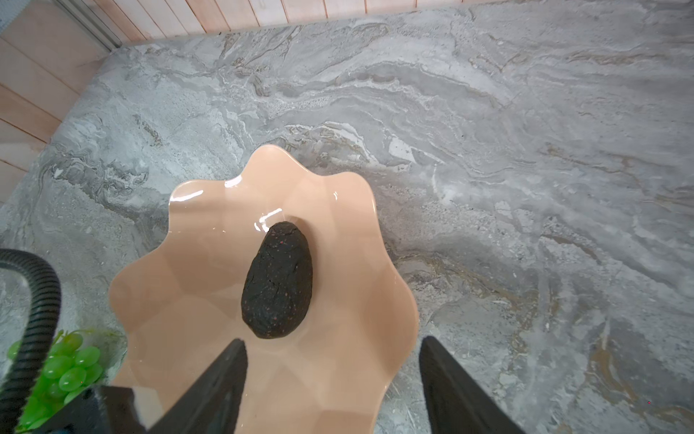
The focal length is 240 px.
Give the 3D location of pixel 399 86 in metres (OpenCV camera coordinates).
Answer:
(0.084, -0.145, 0.297)

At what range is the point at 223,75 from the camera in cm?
40.3

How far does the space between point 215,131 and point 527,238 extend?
393mm

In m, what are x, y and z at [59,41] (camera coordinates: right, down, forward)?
(-0.593, -0.351, 0.529)

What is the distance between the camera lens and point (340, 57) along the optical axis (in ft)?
1.125

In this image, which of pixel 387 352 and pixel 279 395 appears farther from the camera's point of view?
pixel 279 395

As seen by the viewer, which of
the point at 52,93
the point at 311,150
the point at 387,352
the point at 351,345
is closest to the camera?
the point at 387,352

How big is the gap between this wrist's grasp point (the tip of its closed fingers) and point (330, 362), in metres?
0.114

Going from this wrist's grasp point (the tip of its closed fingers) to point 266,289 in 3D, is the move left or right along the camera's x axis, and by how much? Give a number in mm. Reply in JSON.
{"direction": "left", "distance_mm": 49}

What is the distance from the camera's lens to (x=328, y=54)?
13.88 inches

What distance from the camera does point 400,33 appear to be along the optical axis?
32.9cm

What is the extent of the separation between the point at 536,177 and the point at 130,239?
0.471 metres

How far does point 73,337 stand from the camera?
0.264m

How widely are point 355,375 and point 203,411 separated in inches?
5.29

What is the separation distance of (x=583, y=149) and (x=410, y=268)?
18.4 cm

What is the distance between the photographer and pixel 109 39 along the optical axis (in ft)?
1.914

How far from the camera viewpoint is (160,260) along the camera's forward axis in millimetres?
231

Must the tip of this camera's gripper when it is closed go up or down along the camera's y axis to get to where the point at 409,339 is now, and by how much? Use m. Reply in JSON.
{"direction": "down", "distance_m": 0.019}

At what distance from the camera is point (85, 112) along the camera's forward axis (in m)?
0.488

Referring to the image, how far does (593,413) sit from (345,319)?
0.170 m

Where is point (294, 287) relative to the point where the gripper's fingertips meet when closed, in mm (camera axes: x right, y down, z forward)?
(-26, 2, 86)

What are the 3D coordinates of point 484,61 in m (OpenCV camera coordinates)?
(0.176, -0.162, 0.278)

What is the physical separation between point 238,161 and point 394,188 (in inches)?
8.11

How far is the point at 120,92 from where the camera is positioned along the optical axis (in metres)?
0.478

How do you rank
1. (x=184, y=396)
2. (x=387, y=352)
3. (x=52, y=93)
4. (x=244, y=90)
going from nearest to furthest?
(x=184, y=396)
(x=387, y=352)
(x=244, y=90)
(x=52, y=93)

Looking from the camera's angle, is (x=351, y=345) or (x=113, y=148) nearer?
(x=351, y=345)

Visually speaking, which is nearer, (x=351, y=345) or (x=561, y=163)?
(x=351, y=345)
